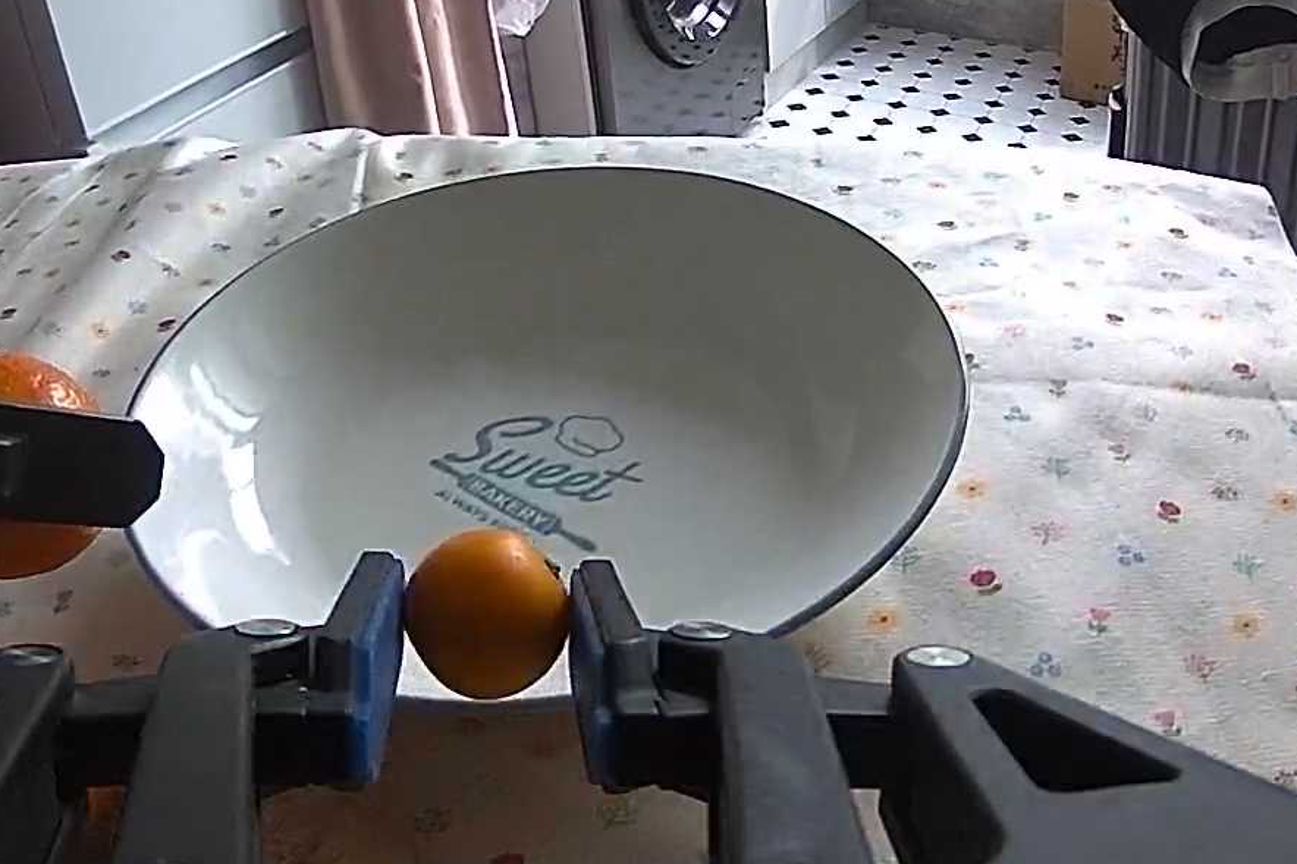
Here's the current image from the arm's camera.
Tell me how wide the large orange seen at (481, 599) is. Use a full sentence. In reality, the large orange seen at (481, 599) is 0.019 metres wide.
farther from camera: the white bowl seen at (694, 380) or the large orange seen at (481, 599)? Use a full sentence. Ranking the white bowl seen at (694, 380) and the large orange seen at (481, 599) by depth, the farther comes out as the white bowl.
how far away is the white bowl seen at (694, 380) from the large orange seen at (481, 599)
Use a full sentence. A straight line from the large orange seen at (481, 599) to the white bowl seen at (694, 380) would be 0.179 metres long.
